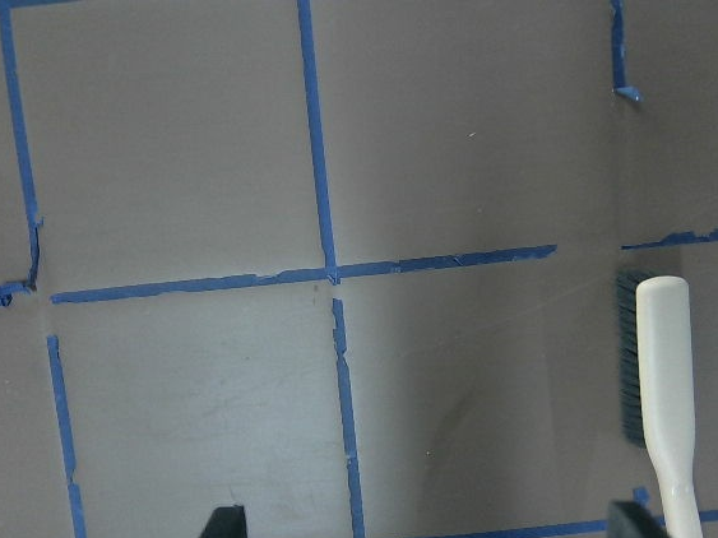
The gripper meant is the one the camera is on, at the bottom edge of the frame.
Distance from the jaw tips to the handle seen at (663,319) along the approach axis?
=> 0.283 metres.
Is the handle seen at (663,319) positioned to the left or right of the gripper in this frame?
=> My answer: right.
